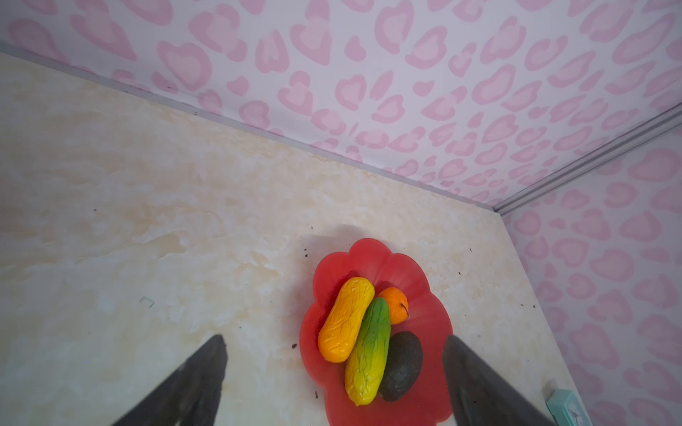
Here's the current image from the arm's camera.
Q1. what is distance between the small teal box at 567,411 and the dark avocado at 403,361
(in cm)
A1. 40.1 centimeters

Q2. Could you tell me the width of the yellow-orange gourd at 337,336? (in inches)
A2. 1.7 inches

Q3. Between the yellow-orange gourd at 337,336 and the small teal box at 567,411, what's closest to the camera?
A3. the yellow-orange gourd

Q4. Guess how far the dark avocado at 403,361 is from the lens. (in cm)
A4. 32.1 centimeters

